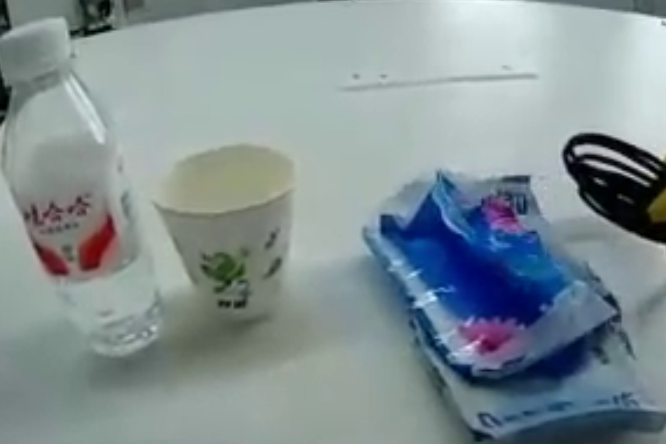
**Question:** Looking through the camera, which side of the bottle seen at (80, 197) does the pack seen at (512, 302) sit on, left or right?
Options: left | right
**Answer:** right

**Question:** Which way would a fan aimed from the paper cup seen at (230, 230) at the pack seen at (512, 302) push the air, left or right as seen by the camera?
Options: left | right
**Answer:** right

**Question:** Tapping the paper cup seen at (230, 230) on its right side as the camera sees it: will that move the paper cup seen at (230, 230) away from the bottle seen at (80, 197)?
Options: no | yes
**Answer:** no

